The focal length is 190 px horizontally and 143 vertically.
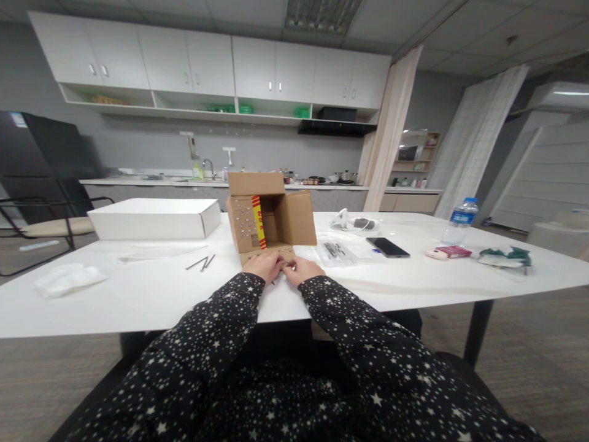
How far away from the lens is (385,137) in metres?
2.129

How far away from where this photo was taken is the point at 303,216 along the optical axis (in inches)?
20.42

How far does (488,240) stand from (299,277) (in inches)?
30.88

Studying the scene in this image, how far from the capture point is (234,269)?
20.28 inches

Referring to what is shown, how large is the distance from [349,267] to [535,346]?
1523 mm

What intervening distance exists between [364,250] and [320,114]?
2338 millimetres

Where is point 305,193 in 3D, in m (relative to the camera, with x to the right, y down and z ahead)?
(0.030, -0.094, 0.511)

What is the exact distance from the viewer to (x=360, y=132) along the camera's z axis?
248.0cm

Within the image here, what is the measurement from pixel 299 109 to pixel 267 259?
8.106ft

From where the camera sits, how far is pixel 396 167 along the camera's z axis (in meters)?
2.934

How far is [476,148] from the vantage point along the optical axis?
241.8 centimetres

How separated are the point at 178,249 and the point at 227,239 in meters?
0.161

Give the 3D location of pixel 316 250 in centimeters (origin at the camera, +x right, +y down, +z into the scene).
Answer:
(7.4, 13.2, 62.4)

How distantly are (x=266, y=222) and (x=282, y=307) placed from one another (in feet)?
1.309

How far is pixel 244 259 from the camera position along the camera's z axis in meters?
0.503

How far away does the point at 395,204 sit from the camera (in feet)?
10.182

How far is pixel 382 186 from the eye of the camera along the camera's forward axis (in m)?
2.267

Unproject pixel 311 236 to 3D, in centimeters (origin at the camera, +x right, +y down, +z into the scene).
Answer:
(4.8, 5.7, 52.0)
